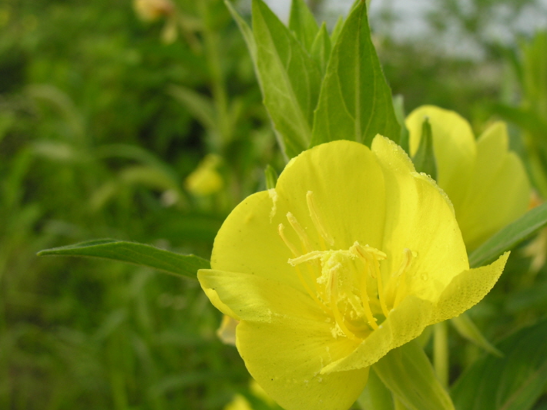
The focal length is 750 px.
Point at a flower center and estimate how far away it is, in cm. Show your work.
Position in the image: (345, 276)
Endpoints: (280, 223), (387, 315)
Size in pixels = sqrt((387 - 280)^2 + (315 - 223)^2) = 141 px
Real size: about 2.3 cm
Distance from the camera = focal length * real size / size in pixels = 750 * 2.3 / 141 = 12.2 cm
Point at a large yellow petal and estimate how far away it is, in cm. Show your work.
Position in the image: (418, 225)
Endpoints: (387, 139), (437, 297)
Size in pixels = sqrt((437 - 387)^2 + (297 - 139)^2) = 166 px
Real size: about 2.6 cm
Distance from the camera = focal length * real size / size in pixels = 750 * 2.6 / 166 = 11.7 cm
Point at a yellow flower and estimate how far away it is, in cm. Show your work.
Position in the image: (337, 271)
Endpoints: (246, 363), (430, 179)
Size in pixels = sqrt((430 - 246)^2 + (363 - 179)^2) = 260 px
Real size: about 4.1 cm
Distance from the camera = focal length * real size / size in pixels = 750 * 4.1 / 260 = 11.8 cm
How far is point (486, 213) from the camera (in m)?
0.141
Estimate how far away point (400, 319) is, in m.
0.105
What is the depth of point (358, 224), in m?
0.125
